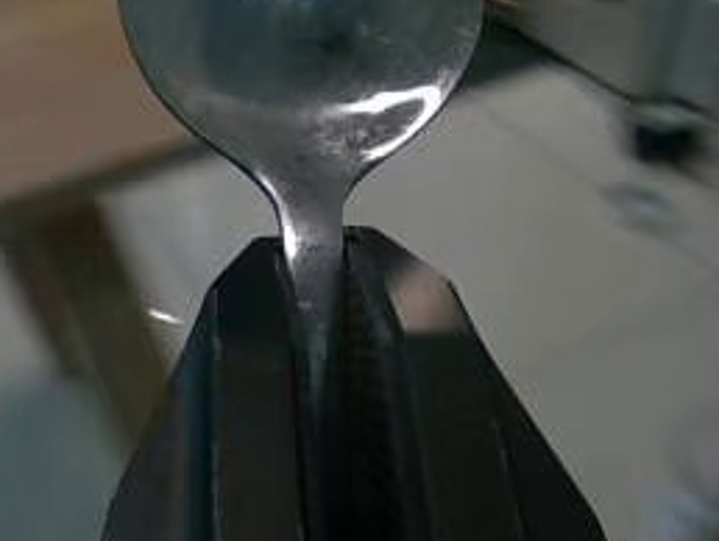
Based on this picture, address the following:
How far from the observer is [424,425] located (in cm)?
7.9

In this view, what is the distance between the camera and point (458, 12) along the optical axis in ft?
0.411

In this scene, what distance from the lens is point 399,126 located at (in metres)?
0.122

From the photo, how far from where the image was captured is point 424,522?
0.240ft

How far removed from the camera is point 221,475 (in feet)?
0.241

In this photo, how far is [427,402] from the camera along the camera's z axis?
0.081 m

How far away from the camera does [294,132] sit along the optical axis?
0.119 m

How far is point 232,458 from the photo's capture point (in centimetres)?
7.4

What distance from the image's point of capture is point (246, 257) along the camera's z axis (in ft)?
0.319

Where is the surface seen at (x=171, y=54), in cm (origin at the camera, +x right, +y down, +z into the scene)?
(-2.1, -2.4, 12.2)
